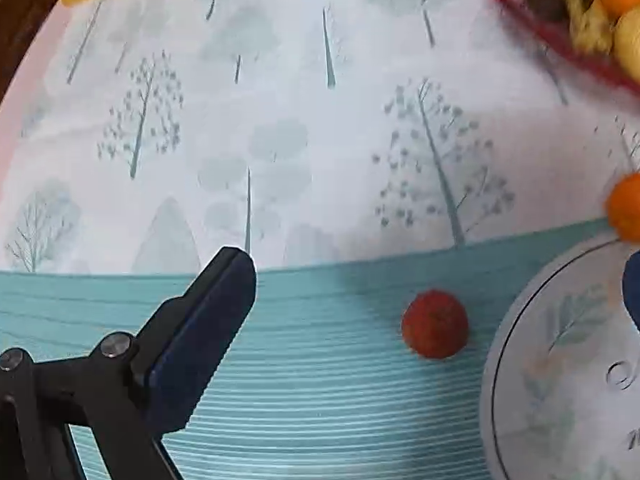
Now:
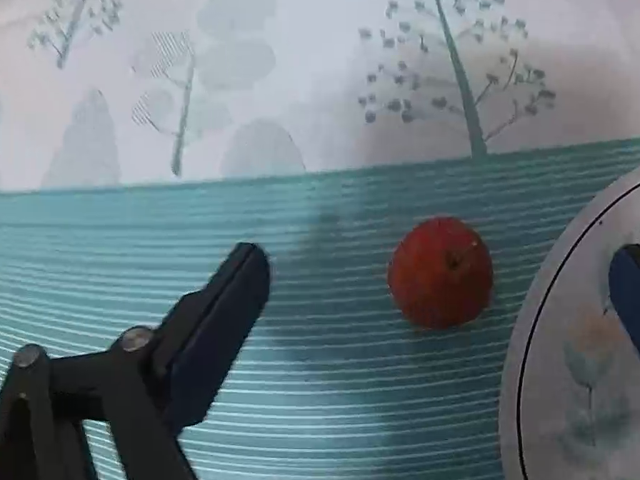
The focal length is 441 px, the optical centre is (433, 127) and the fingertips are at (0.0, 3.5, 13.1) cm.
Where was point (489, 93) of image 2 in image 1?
[466, 200]
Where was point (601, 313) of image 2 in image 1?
[547, 348]
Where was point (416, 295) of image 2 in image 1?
[417, 338]
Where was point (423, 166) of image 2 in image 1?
[421, 255]
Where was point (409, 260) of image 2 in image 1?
[410, 317]
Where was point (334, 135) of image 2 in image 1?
[359, 234]
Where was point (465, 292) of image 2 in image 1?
[450, 336]
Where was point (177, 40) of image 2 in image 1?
[233, 162]
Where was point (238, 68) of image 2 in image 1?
[283, 184]
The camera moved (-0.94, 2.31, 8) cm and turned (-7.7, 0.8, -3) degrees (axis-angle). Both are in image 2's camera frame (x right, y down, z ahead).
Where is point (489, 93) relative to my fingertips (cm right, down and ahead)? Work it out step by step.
Same point in image 1: (466, 200)
Lens distortion: small
Without the rotation = (466, 200) rotated by (7.7, -0.8, 3) degrees = (457, 142)
Disparity in y = 142 − 93 = 49 px
Pixels from centre = 142 − 127 = 15 px
Depth = (focal length × move down − pixels from centre × move ahead) ÷ disparity = (441 × 2.31 − 15 × 8) ÷ 49 = (1018.71 − 120) ÷ 49 = 898.71 ÷ 49 = 18.3 cm
Right of the camera = (x − centre x) × depth ÷ focal length = (489 − 433) × 18.3 ÷ 441 = 2.3 cm
Down from the camera = (y − centre y) × depth ÷ focal length = (93 − 127) × 18.3 ÷ 441 = -1.4 cm
Offset = (right, down, depth) − fingertips = (2.3, -1.4, 18.3) − (0.0, 3.5, 13.1) = (2.3, -4.9, 5.2) cm
Between the fingers? no
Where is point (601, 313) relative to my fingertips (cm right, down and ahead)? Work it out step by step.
Same point in image 1: (547, 348)
Lens distortion: significant, but it mostly cancels in the depth
Without the rotation = (547, 348) rotated by (7.7, -0.8, 3) degrees = (525, 283)
Disparity in x = 525 − 601 = -76 px
Pixels from centre = 525 − 433 = 92 px
Depth = (focal length × move right − pixels from centre × move ahead) ÷ disparity = (441 × (-0.94) − 92 × 8) ÷ (-76) = (-414.54 − 736) ÷ (-76) = -1150.54 ÷ (-76) = 15.1 cm
Right of the camera ≈ 6.5 cm
Down from the camera ≈ 7.2 cm
Offset = (right, down, depth) − fingertips = (6.5, 7.2, 15.1) − (0.0, 3.5, 13.1) = (6.5, 3.7, 2.0) cm
Between the fingers? no
